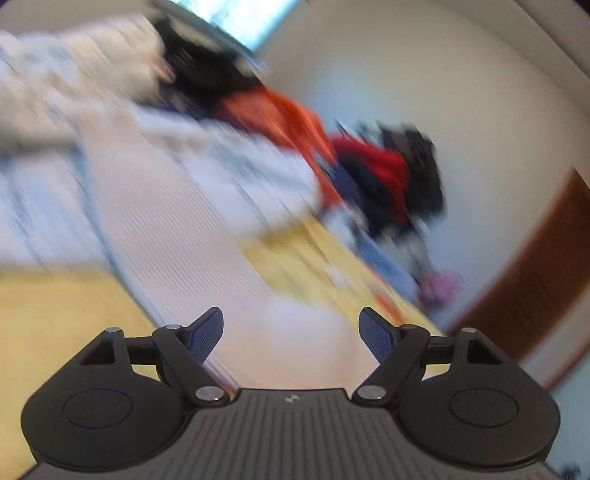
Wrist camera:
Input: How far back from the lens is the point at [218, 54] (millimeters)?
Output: 633 millimeters
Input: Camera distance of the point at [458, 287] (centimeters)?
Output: 172 centimeters
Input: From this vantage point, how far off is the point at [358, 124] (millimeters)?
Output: 2125 millimeters
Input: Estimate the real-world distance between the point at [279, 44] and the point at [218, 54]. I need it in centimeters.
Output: 176 centimeters
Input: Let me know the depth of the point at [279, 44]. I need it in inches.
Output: 76 inches
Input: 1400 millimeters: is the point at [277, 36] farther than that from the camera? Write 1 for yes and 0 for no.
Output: 1
